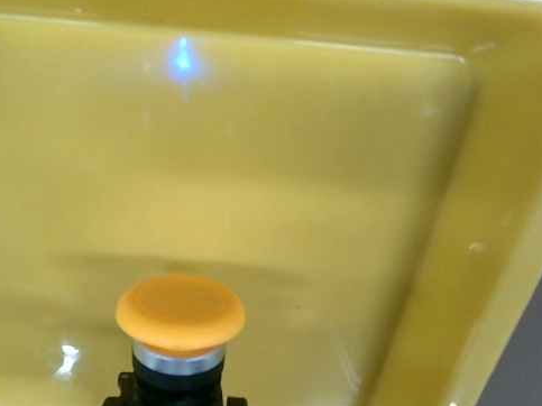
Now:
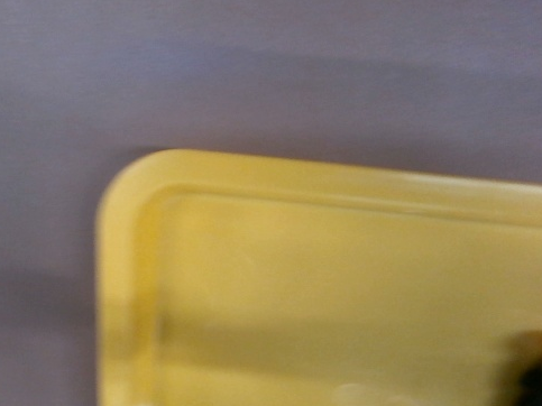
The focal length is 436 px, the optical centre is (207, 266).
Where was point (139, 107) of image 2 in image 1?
out of view
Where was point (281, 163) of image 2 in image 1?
out of view
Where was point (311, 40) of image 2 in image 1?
out of view
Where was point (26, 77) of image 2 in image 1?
out of view
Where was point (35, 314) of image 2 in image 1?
out of view
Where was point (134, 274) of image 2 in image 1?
out of view
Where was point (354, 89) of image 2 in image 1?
out of view
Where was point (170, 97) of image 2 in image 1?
out of view
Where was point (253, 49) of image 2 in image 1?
out of view
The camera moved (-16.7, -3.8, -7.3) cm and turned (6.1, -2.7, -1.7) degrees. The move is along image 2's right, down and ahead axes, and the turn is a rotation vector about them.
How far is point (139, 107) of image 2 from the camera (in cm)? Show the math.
Match in image 1: out of view, so can't triangulate
Estimated depth ≈ 19.5 cm
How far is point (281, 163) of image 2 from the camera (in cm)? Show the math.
Match in image 1: out of view, so can't triangulate
Estimated depth ≈ 17.4 cm
